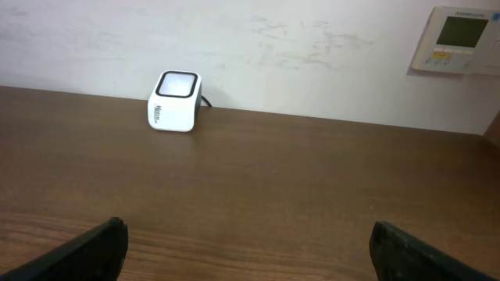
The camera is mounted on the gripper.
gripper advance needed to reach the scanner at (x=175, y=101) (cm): 39.6
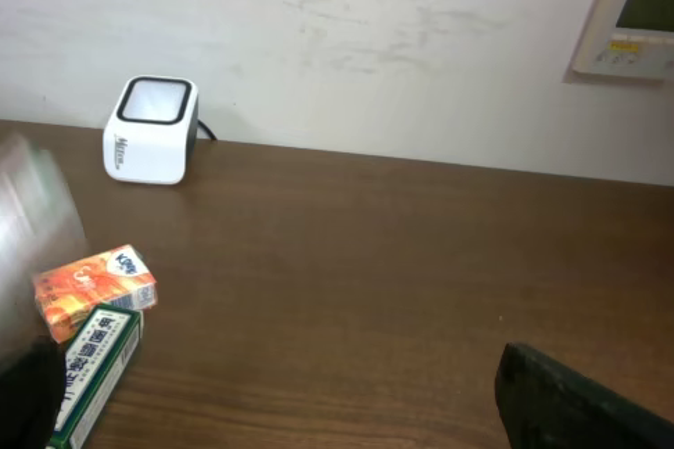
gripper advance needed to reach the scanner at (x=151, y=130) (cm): 39.6
